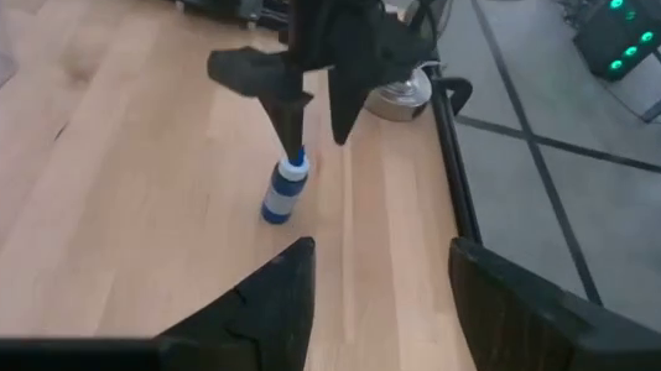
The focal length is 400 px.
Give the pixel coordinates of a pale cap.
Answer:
[293, 170]

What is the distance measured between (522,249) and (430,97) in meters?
1.297

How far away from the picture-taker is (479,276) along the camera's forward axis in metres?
0.083

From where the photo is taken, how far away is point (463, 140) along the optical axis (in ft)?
6.587

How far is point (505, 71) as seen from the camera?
8.412 feet

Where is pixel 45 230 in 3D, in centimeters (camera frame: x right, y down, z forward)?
(-26.3, 4.2, 37.1)

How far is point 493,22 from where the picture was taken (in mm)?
2928

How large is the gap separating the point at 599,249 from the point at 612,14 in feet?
6.742

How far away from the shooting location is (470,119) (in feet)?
7.009

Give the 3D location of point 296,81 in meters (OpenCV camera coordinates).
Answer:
(-0.024, -0.075, 0.290)

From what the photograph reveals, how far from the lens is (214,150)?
48.1 centimetres

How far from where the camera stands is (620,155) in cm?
240.8

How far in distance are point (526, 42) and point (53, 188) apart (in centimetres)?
321.1

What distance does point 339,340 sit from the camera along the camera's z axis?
39.6 cm

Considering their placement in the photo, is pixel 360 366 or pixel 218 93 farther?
pixel 218 93

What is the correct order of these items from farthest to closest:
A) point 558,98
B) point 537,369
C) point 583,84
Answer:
1. point 583,84
2. point 558,98
3. point 537,369

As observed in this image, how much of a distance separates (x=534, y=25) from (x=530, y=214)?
6.599ft

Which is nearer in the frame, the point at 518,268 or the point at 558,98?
the point at 518,268
